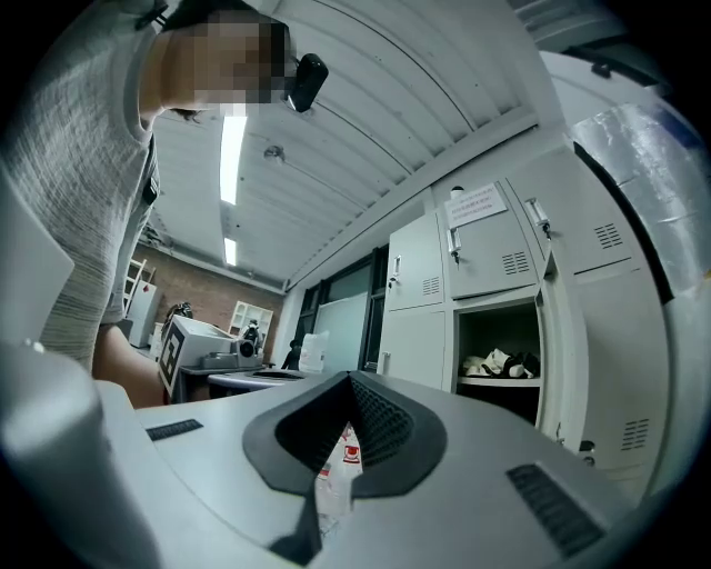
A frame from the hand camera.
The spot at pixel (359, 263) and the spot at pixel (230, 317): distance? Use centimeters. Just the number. 371
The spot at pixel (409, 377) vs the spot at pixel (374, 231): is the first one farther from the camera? No
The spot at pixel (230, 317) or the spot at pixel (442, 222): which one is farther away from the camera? spot at pixel (230, 317)
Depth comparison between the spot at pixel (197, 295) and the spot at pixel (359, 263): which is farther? spot at pixel (197, 295)
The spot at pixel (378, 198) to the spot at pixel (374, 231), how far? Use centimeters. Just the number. 41
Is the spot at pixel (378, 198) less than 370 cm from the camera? Yes
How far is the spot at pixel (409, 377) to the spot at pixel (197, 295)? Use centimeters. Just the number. 518
